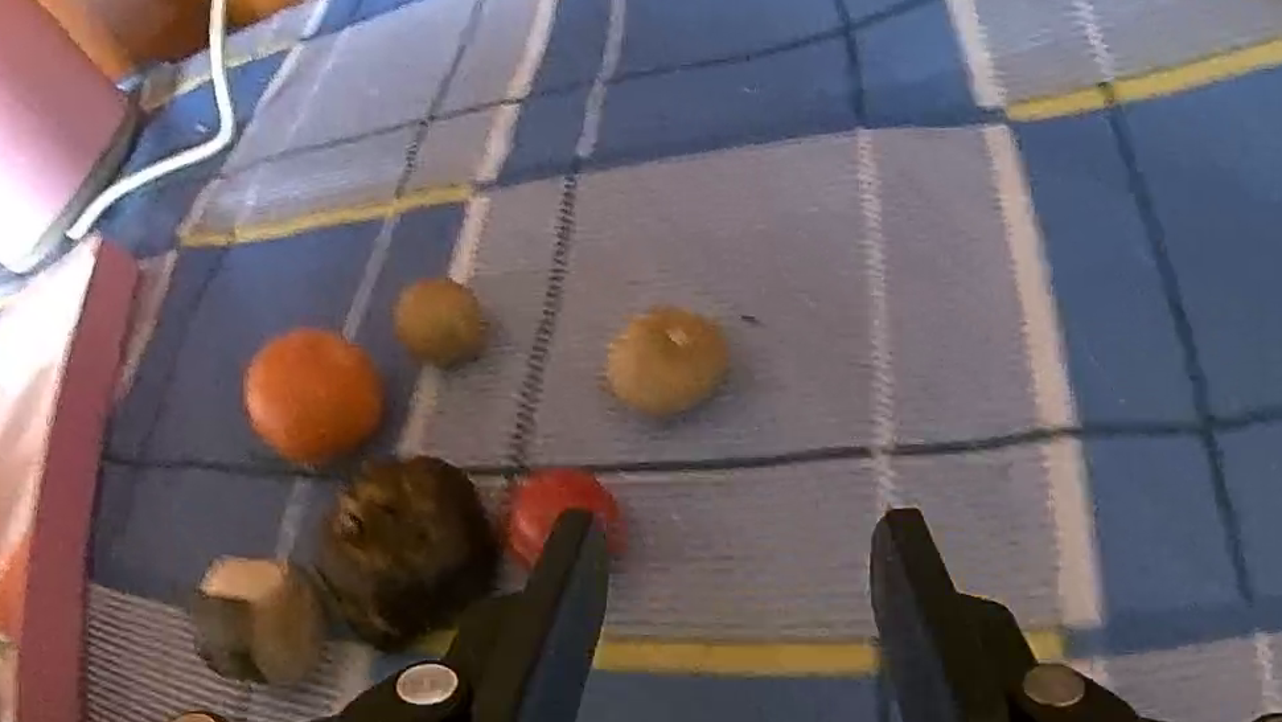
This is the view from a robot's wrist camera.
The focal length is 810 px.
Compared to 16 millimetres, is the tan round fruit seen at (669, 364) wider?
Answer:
Yep
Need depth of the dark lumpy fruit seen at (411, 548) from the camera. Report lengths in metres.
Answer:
Approximately 0.171 metres.
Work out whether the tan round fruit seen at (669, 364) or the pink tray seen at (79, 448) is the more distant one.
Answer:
The pink tray is further.
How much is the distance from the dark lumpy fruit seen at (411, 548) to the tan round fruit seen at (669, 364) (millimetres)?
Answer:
~75 millimetres
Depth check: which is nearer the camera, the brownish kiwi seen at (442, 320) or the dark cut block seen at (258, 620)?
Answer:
the dark cut block
